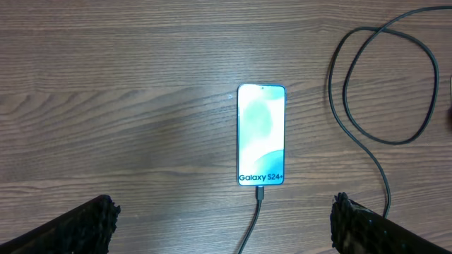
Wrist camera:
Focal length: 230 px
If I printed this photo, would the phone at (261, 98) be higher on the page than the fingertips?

yes

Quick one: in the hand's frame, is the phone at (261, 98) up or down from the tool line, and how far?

4.4 cm down

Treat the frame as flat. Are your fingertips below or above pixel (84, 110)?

below

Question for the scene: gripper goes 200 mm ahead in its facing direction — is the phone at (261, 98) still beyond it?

yes

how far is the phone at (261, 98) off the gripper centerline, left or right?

5.4 cm right

